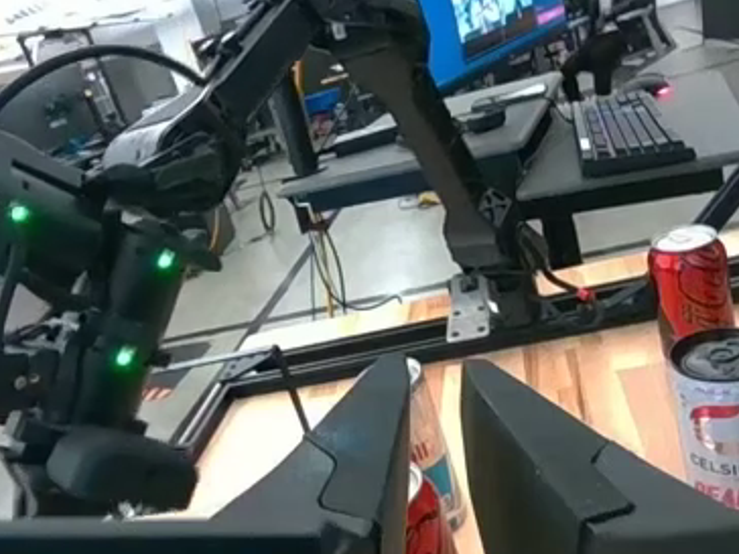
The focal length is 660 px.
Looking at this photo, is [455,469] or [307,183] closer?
[455,469]

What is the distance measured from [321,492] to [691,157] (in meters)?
1.00

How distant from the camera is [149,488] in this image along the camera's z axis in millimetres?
313

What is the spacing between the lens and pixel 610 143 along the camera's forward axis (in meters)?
1.01

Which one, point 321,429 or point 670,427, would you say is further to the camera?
point 670,427

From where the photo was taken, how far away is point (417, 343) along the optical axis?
78.2 centimetres

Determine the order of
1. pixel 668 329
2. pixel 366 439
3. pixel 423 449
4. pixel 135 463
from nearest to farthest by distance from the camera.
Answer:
pixel 366 439, pixel 135 463, pixel 423 449, pixel 668 329

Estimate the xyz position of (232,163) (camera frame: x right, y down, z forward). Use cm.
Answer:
(-8.5, -7.0, 40.6)

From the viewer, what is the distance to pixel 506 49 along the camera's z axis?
1202 millimetres

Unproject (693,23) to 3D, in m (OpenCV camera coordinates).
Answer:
(2.374, -1.862, 4.746)

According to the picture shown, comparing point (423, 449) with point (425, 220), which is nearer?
point (423, 449)

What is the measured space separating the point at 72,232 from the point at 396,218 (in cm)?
377.6

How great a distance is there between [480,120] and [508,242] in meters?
0.56

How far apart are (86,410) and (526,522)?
1.076ft

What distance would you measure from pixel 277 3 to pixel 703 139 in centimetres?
76.0

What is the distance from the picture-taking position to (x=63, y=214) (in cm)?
34.3

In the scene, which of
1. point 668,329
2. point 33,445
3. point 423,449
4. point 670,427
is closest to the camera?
point 33,445

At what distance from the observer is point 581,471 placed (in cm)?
6.7

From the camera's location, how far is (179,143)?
383 millimetres

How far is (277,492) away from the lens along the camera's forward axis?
0.205 ft

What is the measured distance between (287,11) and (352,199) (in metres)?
0.71

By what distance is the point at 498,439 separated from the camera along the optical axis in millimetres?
82

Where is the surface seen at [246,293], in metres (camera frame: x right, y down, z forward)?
(-0.694, 0.090, 3.730)
